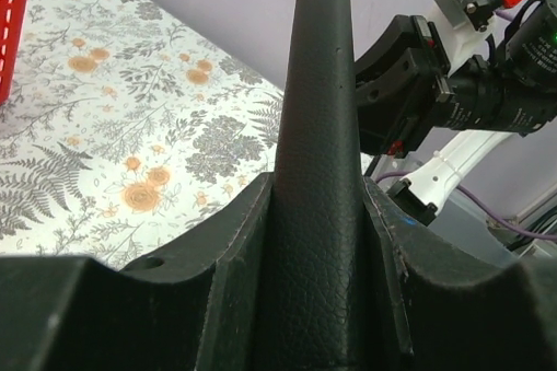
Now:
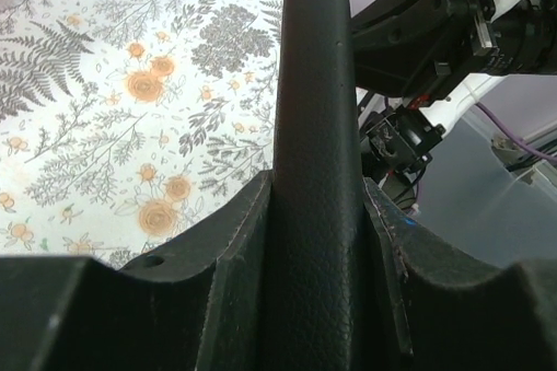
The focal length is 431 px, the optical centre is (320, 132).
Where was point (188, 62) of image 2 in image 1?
[183, 171]
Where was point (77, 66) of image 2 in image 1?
[75, 182]
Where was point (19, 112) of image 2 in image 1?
[17, 231]
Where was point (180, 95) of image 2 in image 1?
[175, 203]
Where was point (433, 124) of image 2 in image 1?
[425, 203]
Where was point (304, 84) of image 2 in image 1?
moved
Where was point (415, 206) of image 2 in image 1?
hidden
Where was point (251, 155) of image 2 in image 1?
hidden
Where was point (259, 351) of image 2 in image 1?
on the gripper
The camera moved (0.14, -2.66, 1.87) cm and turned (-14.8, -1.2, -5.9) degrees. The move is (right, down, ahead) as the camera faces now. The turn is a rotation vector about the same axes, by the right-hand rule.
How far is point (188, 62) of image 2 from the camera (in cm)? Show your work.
Match in image 1: (183, 171)
Lens distortion: small
Without the rotation = (183, 171) rotated by (14.8, 1.2, 5.9) degrees = (194, 45)
Shift in y = 45 - 62 = -17 px
Pixels from centre = 45 - 132 = -87 px
Depth = (focal length * move down - pixels from centre * move ahead) / shift = (431 * (-2.66) - (-87) * 1.87) / (-17) = (-1146.46 - (-162.69)) / (-17) = -983.77 / (-17) = 57.9 cm
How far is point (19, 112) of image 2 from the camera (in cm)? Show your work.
Match in image 1: (17, 231)
Lens distortion: too large to triangulate
Depth ~ 45.6 cm
